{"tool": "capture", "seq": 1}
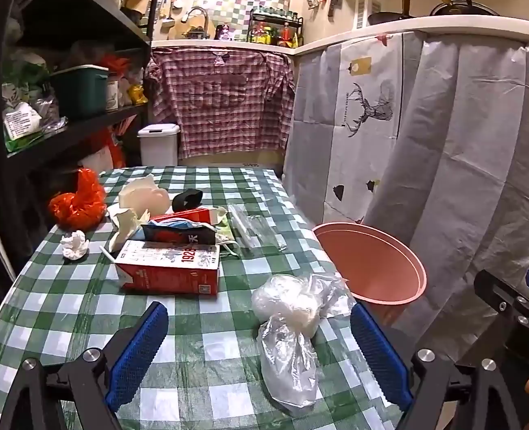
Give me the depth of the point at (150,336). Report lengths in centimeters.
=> 8.5
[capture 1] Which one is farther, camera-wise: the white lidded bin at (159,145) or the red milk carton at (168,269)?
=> white lidded bin
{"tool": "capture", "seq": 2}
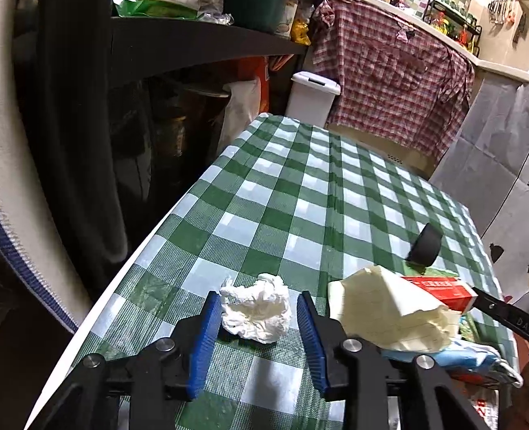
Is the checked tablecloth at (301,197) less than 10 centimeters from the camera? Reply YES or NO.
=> NO
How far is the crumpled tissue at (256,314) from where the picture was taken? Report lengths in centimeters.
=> 14.1
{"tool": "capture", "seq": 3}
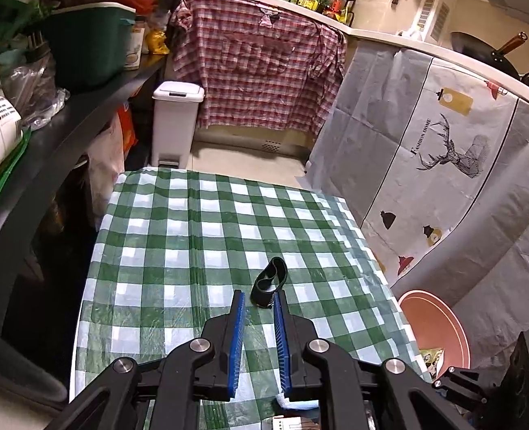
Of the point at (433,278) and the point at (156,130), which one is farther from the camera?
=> point at (156,130)
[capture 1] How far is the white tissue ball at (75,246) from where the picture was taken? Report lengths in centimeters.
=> 27.7
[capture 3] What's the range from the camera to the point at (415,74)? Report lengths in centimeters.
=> 62.3
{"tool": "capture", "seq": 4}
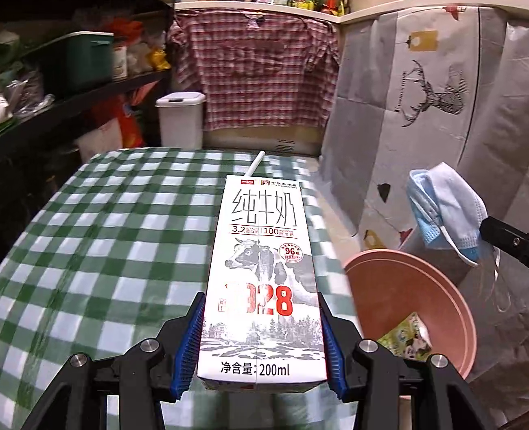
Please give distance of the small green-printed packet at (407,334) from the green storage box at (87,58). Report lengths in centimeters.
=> 91.1
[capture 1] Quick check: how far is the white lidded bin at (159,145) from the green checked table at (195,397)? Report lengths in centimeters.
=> 114.5
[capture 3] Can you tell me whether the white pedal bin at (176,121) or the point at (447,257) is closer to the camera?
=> point at (447,257)
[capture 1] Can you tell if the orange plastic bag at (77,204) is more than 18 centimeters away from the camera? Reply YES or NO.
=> YES
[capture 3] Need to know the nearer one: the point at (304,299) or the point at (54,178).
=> point at (54,178)
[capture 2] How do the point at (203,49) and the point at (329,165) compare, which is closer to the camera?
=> point at (203,49)
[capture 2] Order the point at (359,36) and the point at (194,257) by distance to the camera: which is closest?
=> point at (194,257)
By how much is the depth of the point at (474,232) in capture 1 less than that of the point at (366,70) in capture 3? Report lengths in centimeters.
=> 52.6
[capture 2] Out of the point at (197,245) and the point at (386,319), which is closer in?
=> point at (386,319)
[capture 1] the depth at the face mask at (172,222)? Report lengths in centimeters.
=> 28.6
